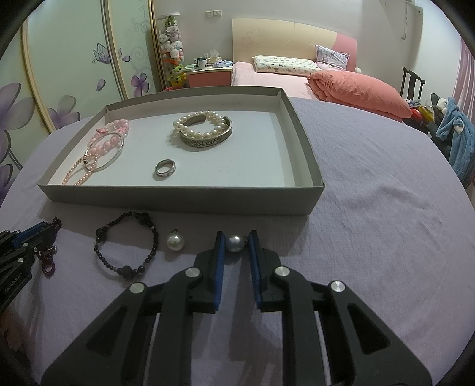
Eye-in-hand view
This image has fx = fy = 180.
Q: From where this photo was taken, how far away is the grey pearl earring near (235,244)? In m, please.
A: I'd estimate 0.120 m.
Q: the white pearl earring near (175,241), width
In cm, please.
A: Approximately 1.4 cm.
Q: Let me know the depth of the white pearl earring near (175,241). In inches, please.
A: Close to 4.7 in.
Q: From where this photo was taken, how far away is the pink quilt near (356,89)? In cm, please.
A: It's about 78.2 cm away.
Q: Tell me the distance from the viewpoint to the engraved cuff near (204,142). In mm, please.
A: Close to 195 mm.
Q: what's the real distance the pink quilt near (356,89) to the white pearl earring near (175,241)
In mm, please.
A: Roughly 1201 mm in a straight line.
